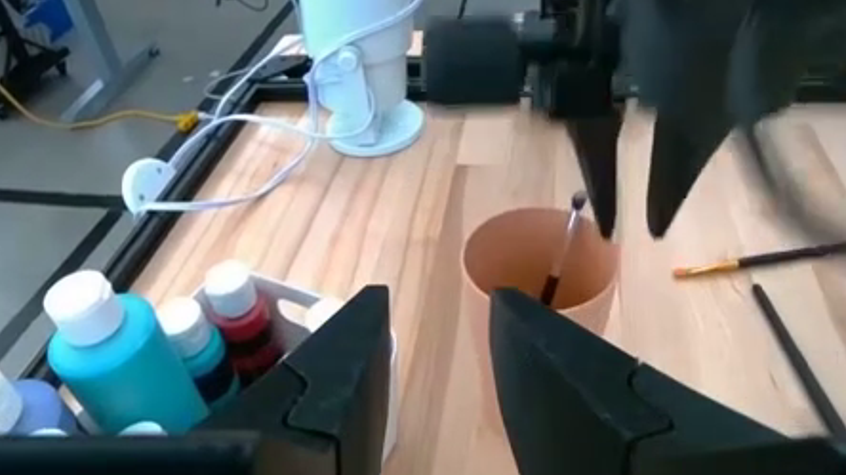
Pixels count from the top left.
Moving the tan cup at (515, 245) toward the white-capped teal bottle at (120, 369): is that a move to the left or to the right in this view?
left
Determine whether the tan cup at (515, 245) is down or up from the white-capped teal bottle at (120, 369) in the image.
up
